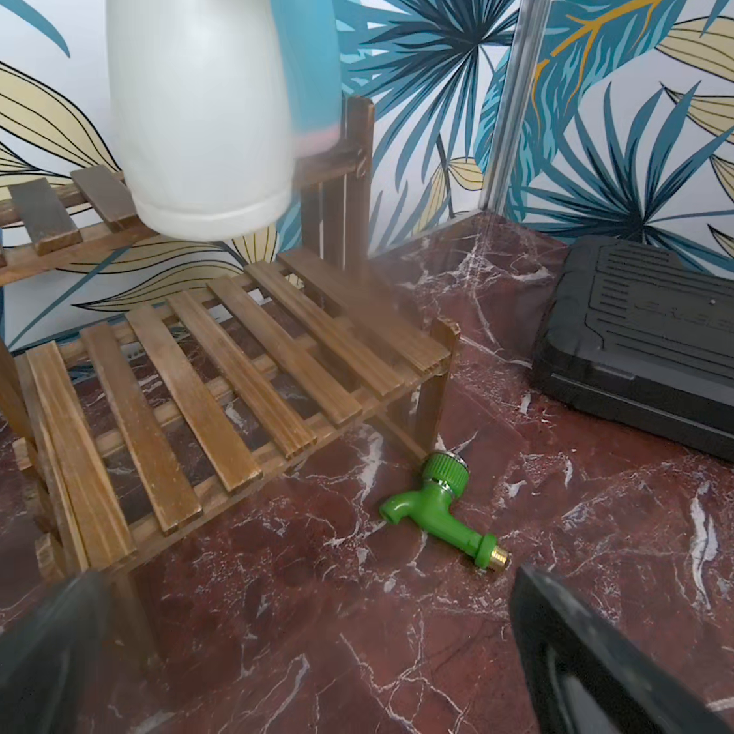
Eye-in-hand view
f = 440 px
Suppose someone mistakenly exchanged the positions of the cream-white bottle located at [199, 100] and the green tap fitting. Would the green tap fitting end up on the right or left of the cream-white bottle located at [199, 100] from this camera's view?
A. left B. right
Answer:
A
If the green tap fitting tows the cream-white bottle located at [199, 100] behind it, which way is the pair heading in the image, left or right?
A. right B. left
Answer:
A
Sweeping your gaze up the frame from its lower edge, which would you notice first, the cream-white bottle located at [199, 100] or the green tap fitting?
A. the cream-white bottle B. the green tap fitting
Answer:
B
